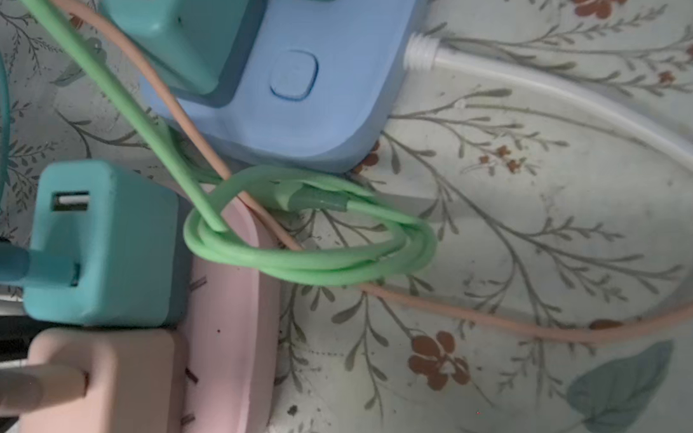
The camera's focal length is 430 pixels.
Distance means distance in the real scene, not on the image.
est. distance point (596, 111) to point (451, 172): 0.045 meters
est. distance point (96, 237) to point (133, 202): 0.014 meters
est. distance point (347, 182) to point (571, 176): 0.072 meters
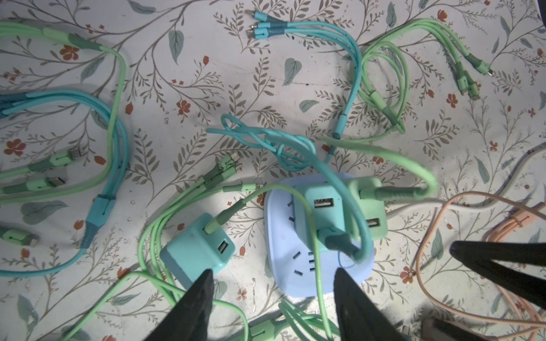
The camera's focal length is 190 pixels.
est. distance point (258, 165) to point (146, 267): 0.134 meters
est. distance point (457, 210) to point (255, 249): 0.241 meters
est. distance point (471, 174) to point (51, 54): 0.461 meters
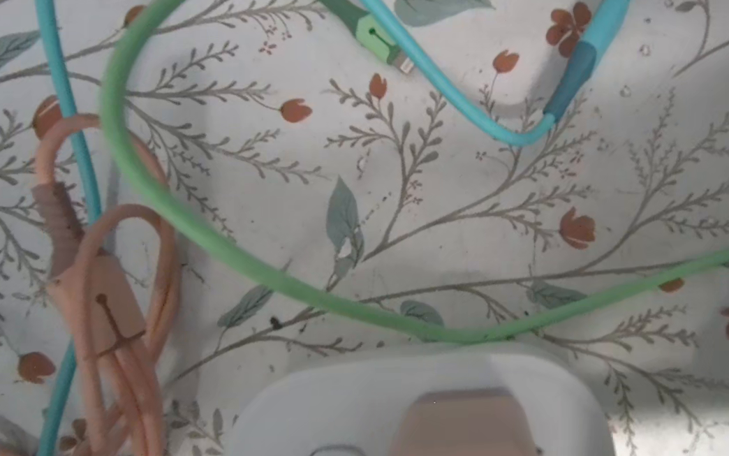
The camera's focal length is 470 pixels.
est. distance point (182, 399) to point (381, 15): 0.125 meters
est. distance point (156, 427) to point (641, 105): 0.168 meters
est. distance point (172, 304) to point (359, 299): 0.059 meters
